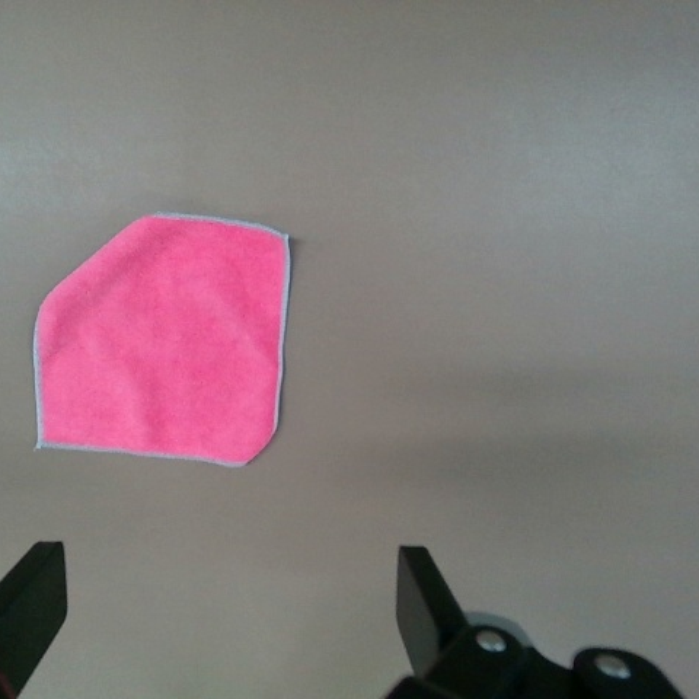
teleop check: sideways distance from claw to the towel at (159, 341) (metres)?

It comes to 0.096 m to the left.

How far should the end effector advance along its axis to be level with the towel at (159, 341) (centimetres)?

About 38.2 cm.

